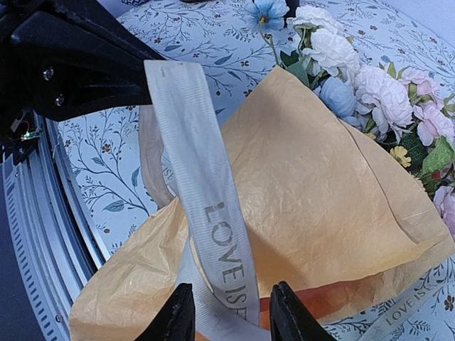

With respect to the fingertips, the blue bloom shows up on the right side of the frame.
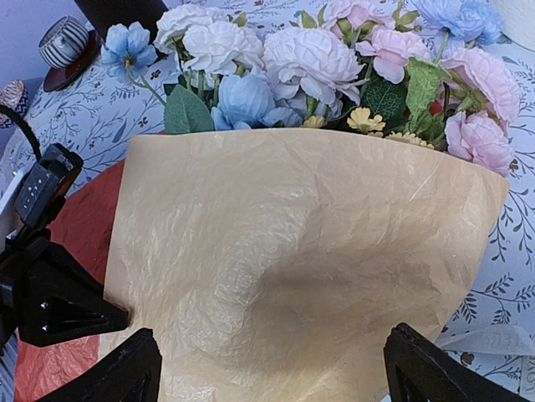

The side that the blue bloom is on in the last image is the left.
